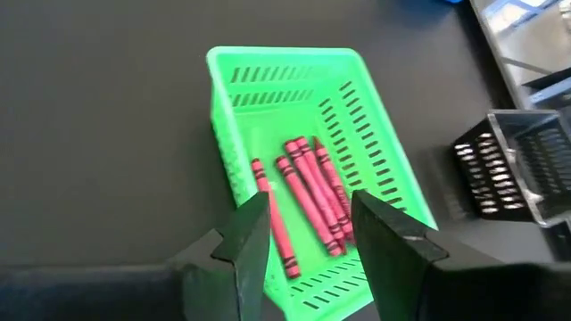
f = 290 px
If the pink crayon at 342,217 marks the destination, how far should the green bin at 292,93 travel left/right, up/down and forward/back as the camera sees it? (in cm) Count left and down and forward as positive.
-3.6, 9.1, -0.5
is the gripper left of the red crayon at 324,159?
yes
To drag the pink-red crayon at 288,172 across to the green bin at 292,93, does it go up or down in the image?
up
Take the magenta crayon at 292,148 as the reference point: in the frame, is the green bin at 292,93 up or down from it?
up
